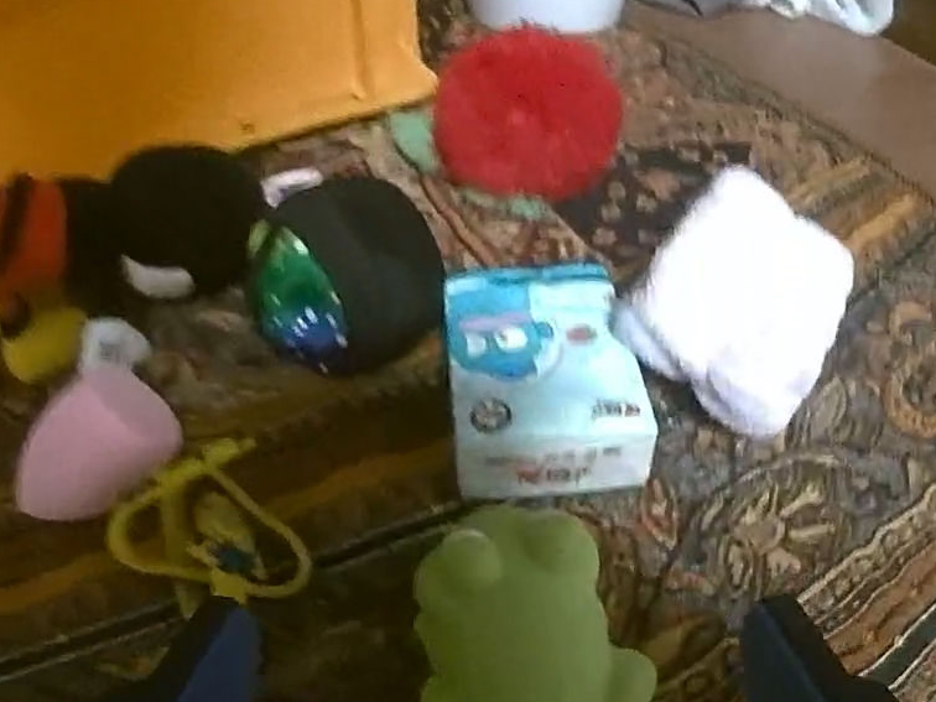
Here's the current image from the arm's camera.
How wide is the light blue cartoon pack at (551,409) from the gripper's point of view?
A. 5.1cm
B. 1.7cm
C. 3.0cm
A. 5.1cm
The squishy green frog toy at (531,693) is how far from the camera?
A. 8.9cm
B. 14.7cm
B. 14.7cm
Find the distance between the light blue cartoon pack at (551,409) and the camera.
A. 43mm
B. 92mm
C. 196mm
C. 196mm
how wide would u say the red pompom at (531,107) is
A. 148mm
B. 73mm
B. 73mm
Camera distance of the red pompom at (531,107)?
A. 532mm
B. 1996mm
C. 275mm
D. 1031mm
C. 275mm
